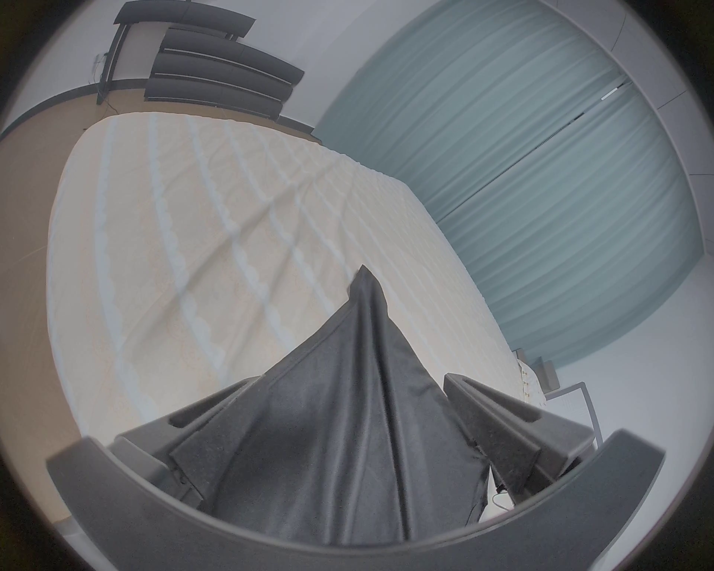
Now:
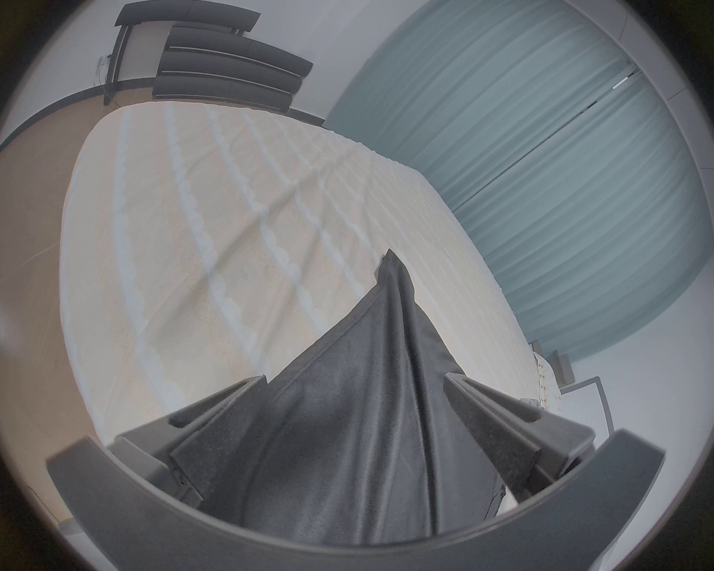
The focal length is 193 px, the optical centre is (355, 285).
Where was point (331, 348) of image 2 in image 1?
[297, 365]
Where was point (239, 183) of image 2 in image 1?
[215, 200]
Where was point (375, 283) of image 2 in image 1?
[347, 299]
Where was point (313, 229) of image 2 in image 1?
[285, 246]
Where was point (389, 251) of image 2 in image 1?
[363, 267]
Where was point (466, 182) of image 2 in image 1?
[451, 193]
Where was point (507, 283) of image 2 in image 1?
[491, 292]
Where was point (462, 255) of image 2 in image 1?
[443, 267]
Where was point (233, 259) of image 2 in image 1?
[204, 279]
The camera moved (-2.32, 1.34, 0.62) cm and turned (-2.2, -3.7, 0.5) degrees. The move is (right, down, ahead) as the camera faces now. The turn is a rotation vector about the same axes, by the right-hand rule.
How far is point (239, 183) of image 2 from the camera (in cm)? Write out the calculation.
Same point in image 1: (215, 200)
Lens distortion: too large to triangulate
Depth ≈ 21.1 cm
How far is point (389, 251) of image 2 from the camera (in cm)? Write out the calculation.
Same point in image 1: (363, 267)
Lens distortion: small
Corrected for the turn = (363, 267) rotated by (2.2, 3.7, -0.5) degrees = (375, 259)
Parallax in x = 375 - 389 = -14 px
Pixels from centre = 375 - 355 = 20 px
Depth = (focal length × move right - pixels from centre × move ahead) / parallax = (193 × (-2.32) - 20 × 0.62) / (-14) = (-447.76 - 12.4) / (-14) = -460.16 / (-14) = 32.9 cm
